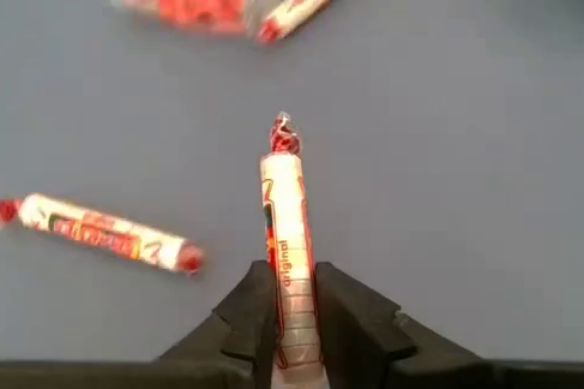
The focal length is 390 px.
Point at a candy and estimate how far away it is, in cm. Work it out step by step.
Position in the image: (46, 214)
Opposite edges: (94, 246), (102, 214)
Span in the image = √((102 - 94)² + (246 - 214)²) = 33 px
Physical span ≈ 1.2 cm
Distance from the camera = focal length × physical span / span in the image = 390 × 1.2 / 33 = 14.2 cm
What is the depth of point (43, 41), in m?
0.185
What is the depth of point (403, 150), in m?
0.160
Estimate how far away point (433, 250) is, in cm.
14.3
